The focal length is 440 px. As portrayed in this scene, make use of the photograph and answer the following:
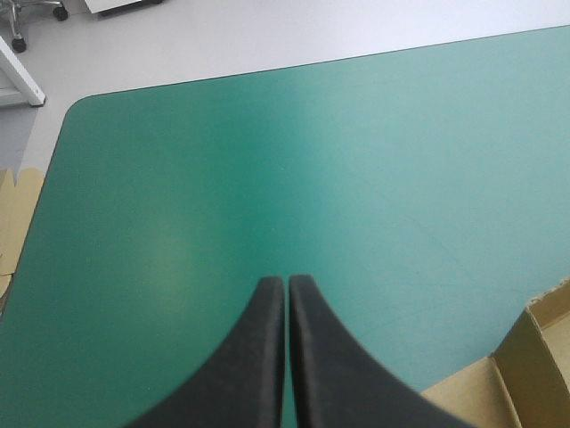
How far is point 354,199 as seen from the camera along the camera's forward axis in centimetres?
39.0

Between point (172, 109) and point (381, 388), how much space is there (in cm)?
45.8

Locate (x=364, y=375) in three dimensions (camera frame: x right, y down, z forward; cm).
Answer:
(1.3, 3.0, 7.2)

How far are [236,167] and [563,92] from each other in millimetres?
315

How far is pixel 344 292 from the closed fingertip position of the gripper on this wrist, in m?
0.238

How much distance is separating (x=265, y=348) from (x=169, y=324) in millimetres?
296

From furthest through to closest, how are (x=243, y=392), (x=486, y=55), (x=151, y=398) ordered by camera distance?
(x=486, y=55), (x=151, y=398), (x=243, y=392)

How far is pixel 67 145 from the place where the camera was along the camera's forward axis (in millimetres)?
484

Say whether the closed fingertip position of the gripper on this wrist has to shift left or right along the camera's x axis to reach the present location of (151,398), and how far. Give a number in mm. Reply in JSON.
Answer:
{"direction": "left", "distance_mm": 97}

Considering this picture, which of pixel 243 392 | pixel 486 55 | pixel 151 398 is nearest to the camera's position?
pixel 243 392

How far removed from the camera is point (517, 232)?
350mm

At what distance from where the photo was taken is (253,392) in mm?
67

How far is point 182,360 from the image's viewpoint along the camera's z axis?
33.8 centimetres

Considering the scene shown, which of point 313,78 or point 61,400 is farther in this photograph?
point 313,78

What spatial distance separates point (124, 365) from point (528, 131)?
39.5cm

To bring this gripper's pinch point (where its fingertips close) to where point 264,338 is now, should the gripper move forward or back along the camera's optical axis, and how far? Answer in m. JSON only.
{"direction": "back", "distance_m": 0.035}

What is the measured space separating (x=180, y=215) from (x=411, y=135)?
22.9cm

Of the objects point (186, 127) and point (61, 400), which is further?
point (186, 127)

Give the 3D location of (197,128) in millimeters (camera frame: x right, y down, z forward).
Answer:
(-89, -67, 467)

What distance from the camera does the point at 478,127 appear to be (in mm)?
409

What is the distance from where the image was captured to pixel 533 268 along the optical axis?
1.091 ft

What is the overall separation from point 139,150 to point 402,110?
10.70 inches

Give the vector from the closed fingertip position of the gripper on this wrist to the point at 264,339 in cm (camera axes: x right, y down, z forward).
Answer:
(-0.5, -0.3, -3.5)

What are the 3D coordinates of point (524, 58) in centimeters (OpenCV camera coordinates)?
(24.2, -13.3, 44.4)

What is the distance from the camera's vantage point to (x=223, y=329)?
34.6cm

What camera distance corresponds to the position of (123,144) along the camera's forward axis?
472 millimetres
